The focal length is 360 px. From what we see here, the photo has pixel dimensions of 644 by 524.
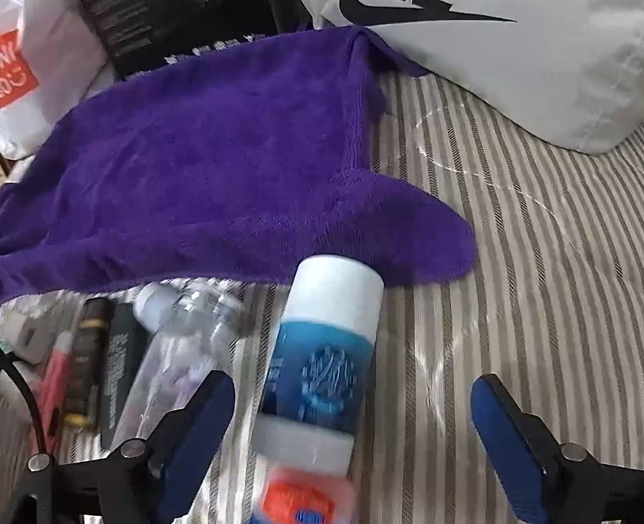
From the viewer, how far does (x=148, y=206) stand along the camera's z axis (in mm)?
214

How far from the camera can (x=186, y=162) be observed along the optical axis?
0.754 ft

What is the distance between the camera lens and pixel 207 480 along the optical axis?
0.404ft

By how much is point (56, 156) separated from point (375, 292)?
1.151 feet

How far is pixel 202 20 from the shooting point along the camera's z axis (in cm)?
29.0

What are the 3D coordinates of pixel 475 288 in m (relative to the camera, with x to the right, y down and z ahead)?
(0.066, 0.011, 0.145)

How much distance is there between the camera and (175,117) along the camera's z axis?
27.0cm

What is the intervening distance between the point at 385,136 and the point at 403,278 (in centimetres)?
10.3

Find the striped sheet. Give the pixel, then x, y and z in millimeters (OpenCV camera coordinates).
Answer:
[607,293], at (133, 13, 129)

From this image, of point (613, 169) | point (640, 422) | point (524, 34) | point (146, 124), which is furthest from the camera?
point (146, 124)

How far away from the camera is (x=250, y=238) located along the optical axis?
0.462 feet

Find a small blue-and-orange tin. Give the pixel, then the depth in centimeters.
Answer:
[304,512], 9.7 centimeters

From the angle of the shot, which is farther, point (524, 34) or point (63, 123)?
point (63, 123)

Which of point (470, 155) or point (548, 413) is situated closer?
point (548, 413)

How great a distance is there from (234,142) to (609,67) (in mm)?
230

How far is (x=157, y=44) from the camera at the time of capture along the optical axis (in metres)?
0.310

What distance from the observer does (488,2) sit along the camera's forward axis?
142 millimetres

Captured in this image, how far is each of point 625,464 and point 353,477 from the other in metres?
0.114

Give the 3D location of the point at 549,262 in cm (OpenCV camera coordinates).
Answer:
(10.6, -0.1, 14.4)

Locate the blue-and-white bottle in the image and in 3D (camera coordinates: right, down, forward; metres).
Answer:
[324, 357], at (0.001, 0.030, 0.111)
